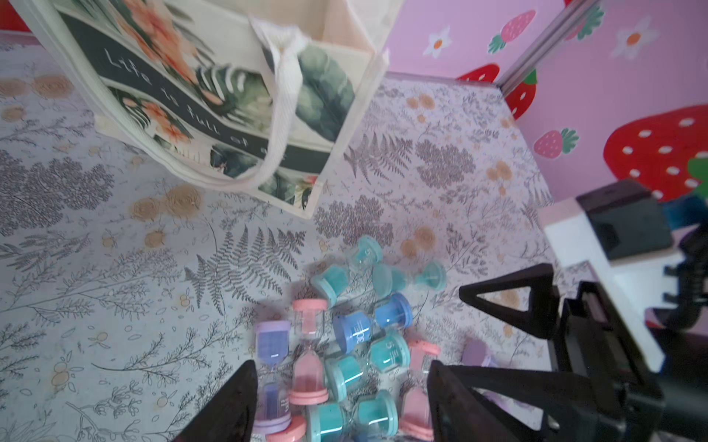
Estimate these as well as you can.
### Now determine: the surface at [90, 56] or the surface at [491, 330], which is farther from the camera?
surface at [491, 330]

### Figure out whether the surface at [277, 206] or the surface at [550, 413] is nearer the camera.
surface at [550, 413]

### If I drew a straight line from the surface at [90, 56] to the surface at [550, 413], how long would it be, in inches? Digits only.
15.4

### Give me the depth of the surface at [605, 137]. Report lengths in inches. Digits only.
20.2

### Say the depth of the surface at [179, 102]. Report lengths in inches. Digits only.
8.9

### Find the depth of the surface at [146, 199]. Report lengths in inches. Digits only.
12.3

